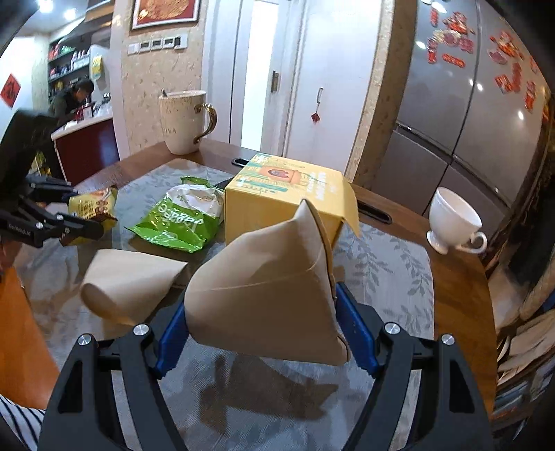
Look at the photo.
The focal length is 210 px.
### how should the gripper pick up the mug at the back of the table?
Gently, by the handle, kept upright

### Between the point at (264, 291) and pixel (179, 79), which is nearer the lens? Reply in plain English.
Weighing pixel (179, 79) against the point at (264, 291) for camera distance, the nearer is the point at (264, 291).

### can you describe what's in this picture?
A black gripper holds a tan, angular object over a table with a yellow box, a green packet, a pale curved piece and some cups, while a black robotic hand reaches in from the left and red decorations hang on metallic doors behind.

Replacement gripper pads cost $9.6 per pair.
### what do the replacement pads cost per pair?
They cost $9.6 per pair.

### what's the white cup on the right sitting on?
The wooden tabletop

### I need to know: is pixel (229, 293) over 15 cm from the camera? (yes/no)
no

